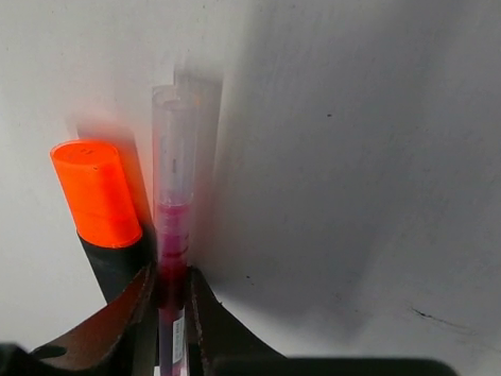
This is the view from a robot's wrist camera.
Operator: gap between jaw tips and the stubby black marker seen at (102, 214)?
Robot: 0.036 m.
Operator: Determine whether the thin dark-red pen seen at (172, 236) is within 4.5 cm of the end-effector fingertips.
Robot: Yes.
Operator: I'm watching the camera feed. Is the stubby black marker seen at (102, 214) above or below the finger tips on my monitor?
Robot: Above.
